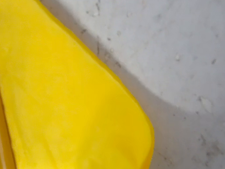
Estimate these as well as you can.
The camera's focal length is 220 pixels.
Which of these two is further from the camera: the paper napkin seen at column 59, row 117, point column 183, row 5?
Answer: The paper napkin seen at column 59, row 117
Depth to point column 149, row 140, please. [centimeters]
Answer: ~9.4 cm
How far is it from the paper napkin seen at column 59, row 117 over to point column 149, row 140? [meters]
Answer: ~0.044 m
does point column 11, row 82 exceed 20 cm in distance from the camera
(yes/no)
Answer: No
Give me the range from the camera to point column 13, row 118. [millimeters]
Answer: ~122 mm
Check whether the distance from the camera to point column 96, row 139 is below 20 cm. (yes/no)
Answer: Yes
